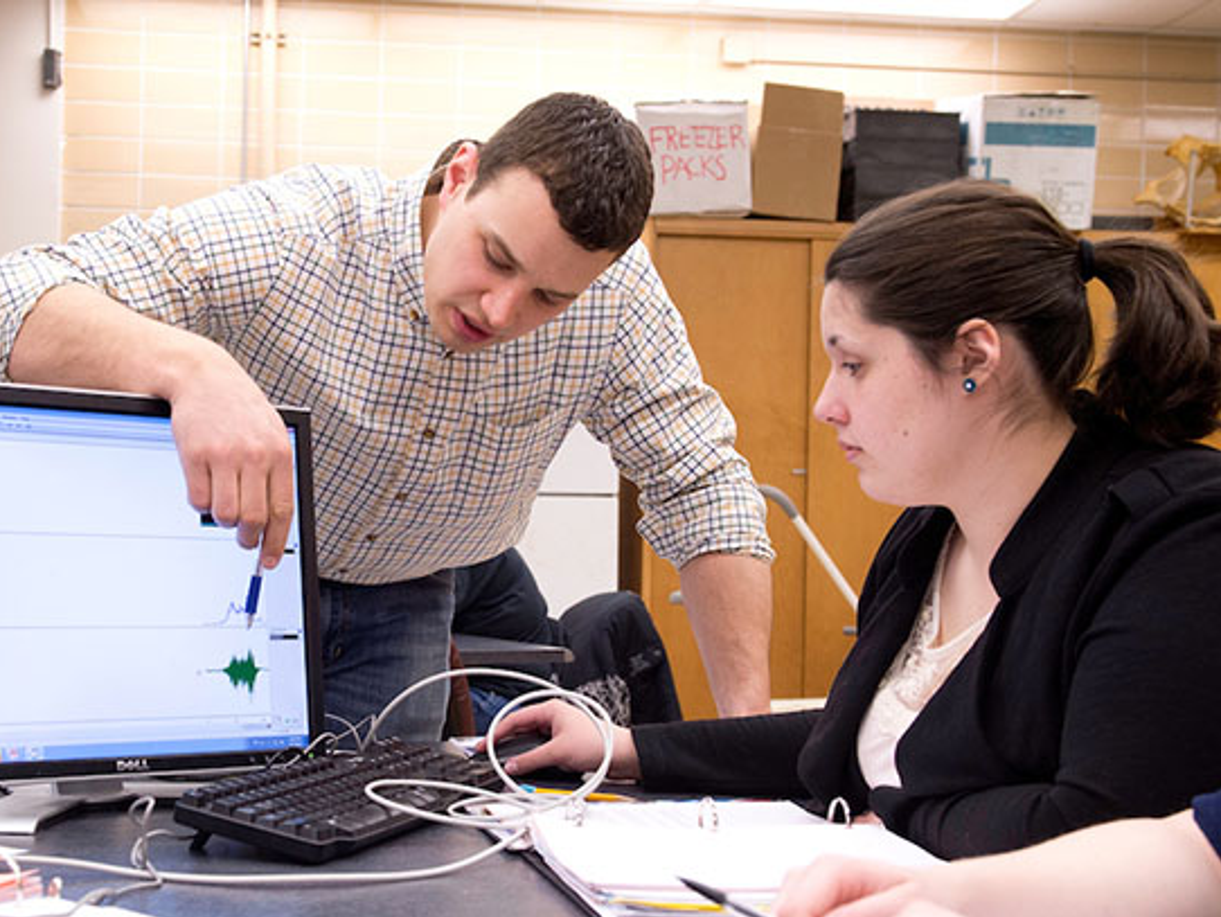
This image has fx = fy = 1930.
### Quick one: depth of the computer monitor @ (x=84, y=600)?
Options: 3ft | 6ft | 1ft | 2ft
6ft

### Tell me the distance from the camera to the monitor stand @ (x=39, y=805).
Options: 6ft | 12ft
6ft

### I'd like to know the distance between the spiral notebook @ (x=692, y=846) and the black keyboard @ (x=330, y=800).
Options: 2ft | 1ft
1ft

